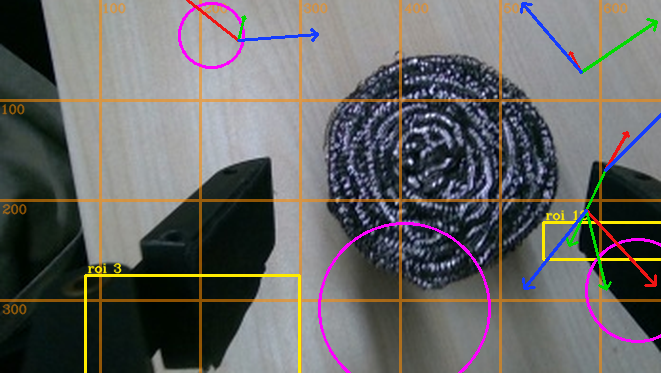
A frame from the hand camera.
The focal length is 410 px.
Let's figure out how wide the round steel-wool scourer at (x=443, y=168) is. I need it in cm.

5.4 cm

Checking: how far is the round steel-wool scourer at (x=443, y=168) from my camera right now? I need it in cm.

9.5 cm

